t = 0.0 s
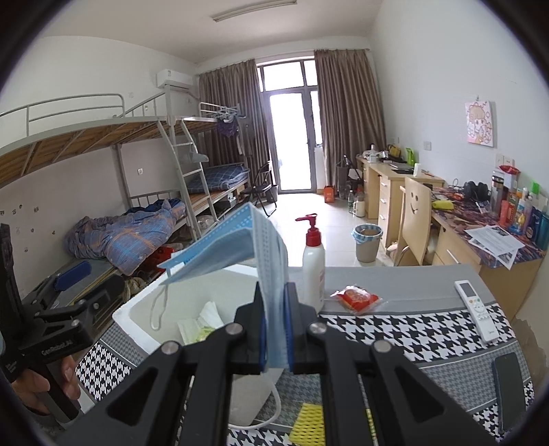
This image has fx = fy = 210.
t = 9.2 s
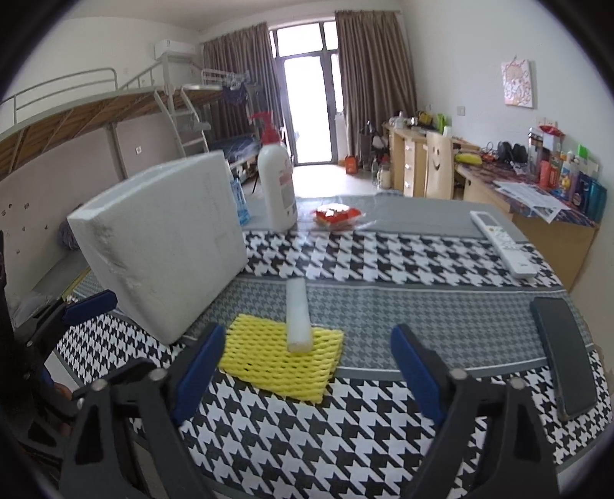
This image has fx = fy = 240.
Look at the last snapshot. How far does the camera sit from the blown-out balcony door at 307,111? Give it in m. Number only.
3.32

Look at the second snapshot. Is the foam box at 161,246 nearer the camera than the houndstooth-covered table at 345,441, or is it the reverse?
houndstooth-covered table

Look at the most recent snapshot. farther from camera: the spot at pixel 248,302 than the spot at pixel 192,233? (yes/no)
Yes

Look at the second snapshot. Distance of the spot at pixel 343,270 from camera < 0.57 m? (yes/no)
Yes

